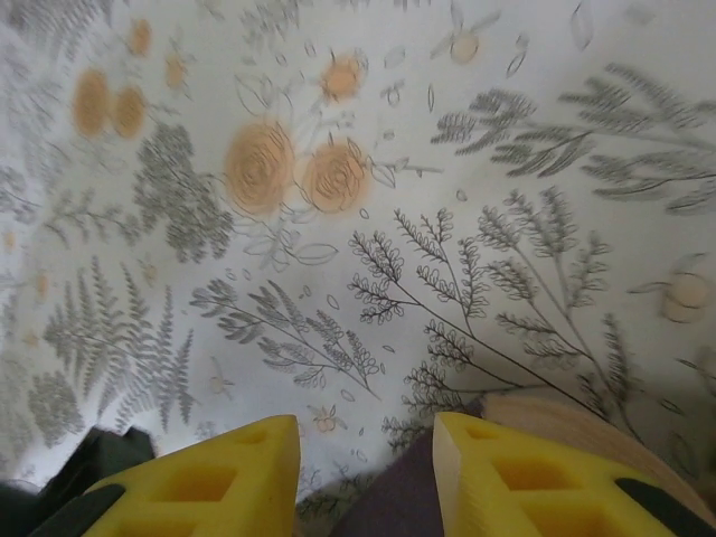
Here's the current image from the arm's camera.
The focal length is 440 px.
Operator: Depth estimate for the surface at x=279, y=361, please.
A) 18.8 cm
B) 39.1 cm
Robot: A
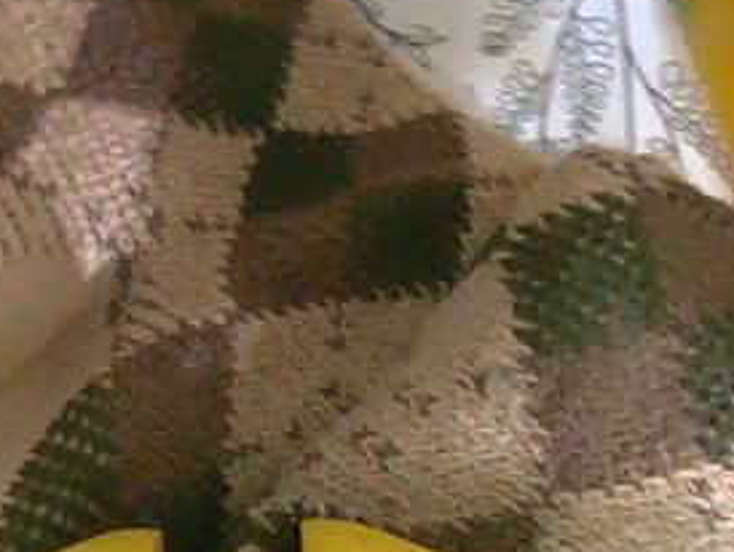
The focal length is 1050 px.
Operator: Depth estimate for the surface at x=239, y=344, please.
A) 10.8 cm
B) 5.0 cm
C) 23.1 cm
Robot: A
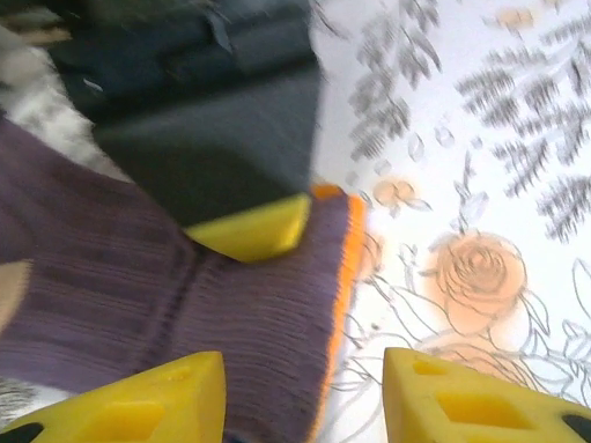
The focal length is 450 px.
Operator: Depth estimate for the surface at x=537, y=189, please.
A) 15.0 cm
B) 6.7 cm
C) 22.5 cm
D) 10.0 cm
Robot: A
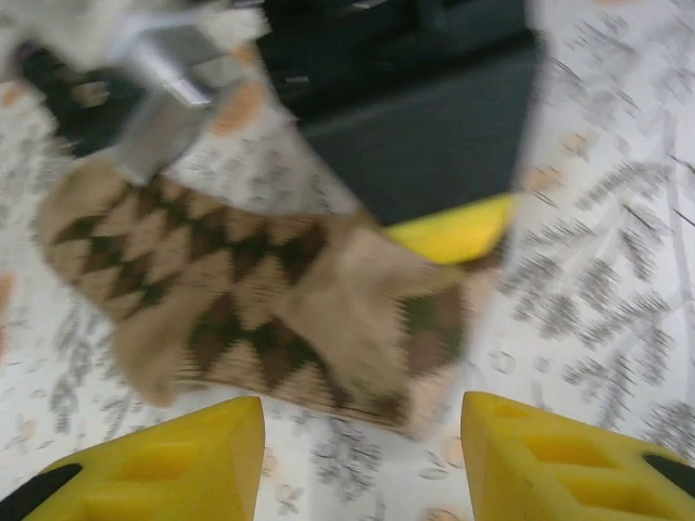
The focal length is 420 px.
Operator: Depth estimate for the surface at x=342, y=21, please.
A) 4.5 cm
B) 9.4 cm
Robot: B
